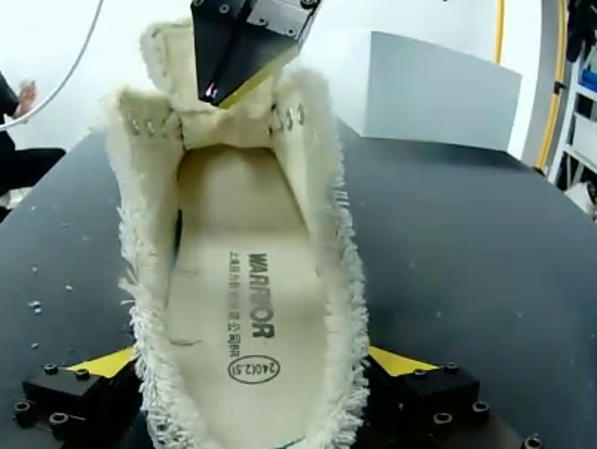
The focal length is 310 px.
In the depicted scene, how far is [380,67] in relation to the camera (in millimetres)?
345

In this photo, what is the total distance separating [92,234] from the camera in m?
0.186

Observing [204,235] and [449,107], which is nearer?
[204,235]

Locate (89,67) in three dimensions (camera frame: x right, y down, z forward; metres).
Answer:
(-0.973, -0.790, 1.136)

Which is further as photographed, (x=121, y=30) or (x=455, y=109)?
(x=121, y=30)

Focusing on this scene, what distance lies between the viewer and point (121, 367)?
0.077 metres

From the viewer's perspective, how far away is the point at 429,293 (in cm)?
16.5

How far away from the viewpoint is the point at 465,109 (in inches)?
15.59

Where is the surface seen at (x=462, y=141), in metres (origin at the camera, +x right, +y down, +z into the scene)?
(0.256, -0.128, 0.426)

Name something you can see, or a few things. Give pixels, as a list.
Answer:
- tongue (167, 45)

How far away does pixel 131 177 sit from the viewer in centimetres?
9.6

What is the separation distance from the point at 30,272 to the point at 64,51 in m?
1.586

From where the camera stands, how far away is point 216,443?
0.071 meters

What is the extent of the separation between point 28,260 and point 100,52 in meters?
1.482

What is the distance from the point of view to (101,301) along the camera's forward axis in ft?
0.454

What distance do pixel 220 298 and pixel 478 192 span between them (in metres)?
0.286

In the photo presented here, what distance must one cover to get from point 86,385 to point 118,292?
0.096 meters

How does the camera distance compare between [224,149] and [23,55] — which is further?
[23,55]
